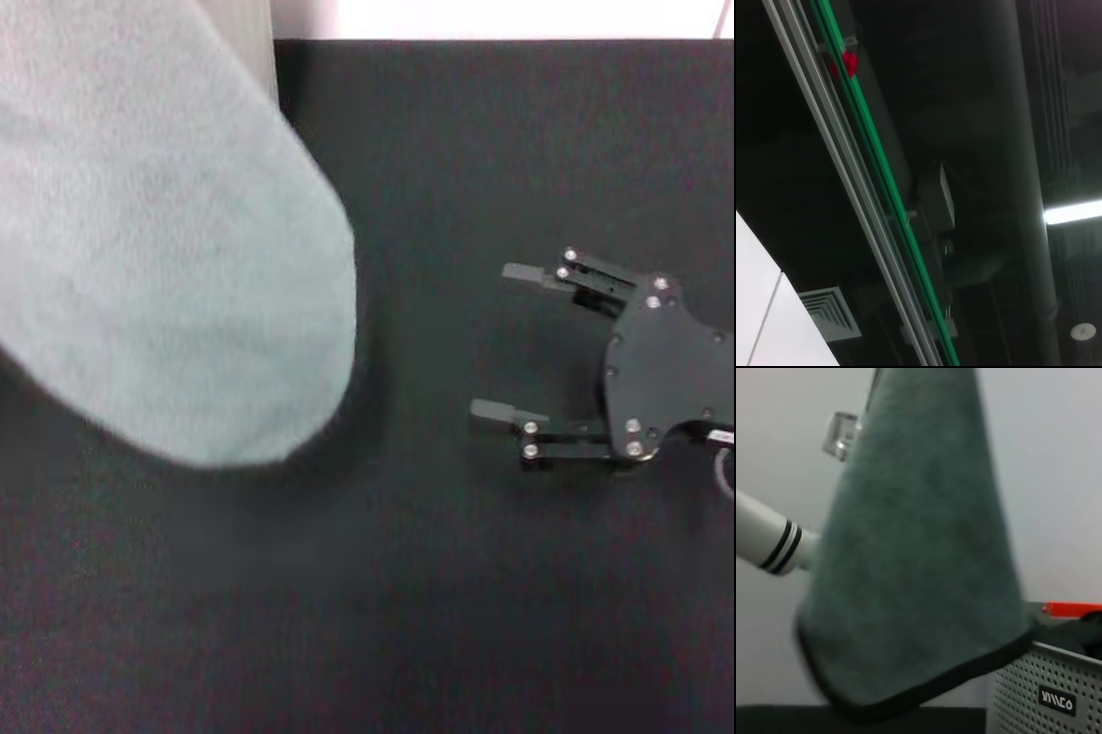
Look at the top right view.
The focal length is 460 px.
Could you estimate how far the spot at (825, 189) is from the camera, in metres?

2.504 metres

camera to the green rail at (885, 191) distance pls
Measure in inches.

91.3 inches

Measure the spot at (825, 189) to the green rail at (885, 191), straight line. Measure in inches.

15.0 inches

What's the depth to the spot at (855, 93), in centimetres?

200.8 centimetres

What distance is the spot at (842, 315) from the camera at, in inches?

116.9 inches

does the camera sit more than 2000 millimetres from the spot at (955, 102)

yes

